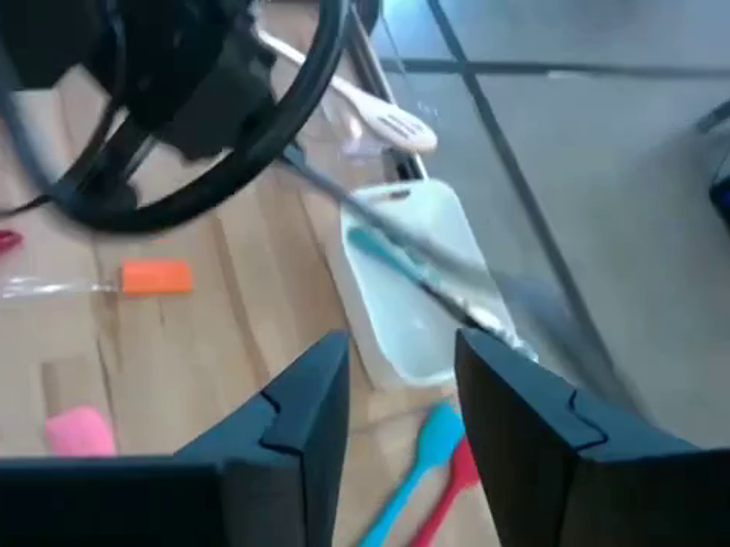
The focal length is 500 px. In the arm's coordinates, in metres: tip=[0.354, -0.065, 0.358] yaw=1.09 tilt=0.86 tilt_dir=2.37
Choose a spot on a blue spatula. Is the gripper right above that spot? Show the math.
Blue spatula: pixel (440, 433)
Going straight down, the gripper lands at: (241, 469)
Error right in the image ≈ 0.193 m
Error up in the image ≈ 0.039 m
Image right, in the arm's axes = (cos(yaw), sin(yaw)) = (cos(1.09), sin(1.09)) = (0.462, 0.887)
Image up, in the arm's axes = (-sin(yaw), cos(yaw)) = (-0.887, 0.462)
Move = error right × image right + error up × image up = 0.193 × (0.462, 0.887) + 0.039 × (-0.887, 0.462) = (0.055, 0.189) m
Target = tip + move = (0.354, -0.065) + (0.055, 0.189) = (0.409, 0.124) m
Length of the move = √(0.055² + 0.189²) = 0.197 m
Lined up (within 0.02 m)? 0.197 ≥ 0.02, so no
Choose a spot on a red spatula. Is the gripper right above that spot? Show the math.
Red spatula: pixel (464, 476)
Going straight down, the gripper lands at: (241, 469)
Error right in the image ≈ 0.218 m
Error up in the image ≈ -0.001 m
Image right, in the arm's axes = (cos(yaw), sin(yaw)) = (cos(1.09), sin(1.09)) = (0.462, 0.887)
Image up, in the arm's axes = (-sin(yaw), cos(yaw)) = (-0.887, 0.462)
Move = error right × image right + error up × image up = 0.218 × (0.462, 0.887) + (-0.001) × (-0.887, 0.462) = (0.102, 0.193) m
Target = tip + move = (0.354, -0.065) + (0.102, 0.193) = (0.456, 0.128) m
Length of the move = √(0.102² + 0.193²) = 0.218 m
Lined up (within 0.02 m)? 0.218 ≥ 0.02, so no
